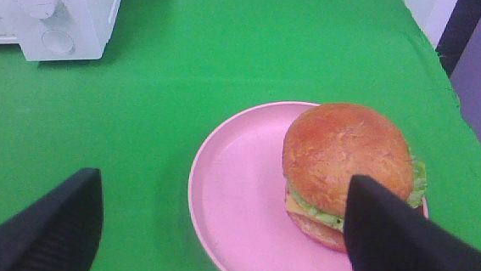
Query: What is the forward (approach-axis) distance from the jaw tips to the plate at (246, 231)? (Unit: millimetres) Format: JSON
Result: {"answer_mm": 201}
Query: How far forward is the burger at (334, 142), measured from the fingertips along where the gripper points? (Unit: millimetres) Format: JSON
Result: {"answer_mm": 189}
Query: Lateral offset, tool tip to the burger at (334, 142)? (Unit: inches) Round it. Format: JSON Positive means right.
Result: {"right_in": 3}
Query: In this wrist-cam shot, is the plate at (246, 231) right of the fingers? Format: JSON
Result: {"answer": true}
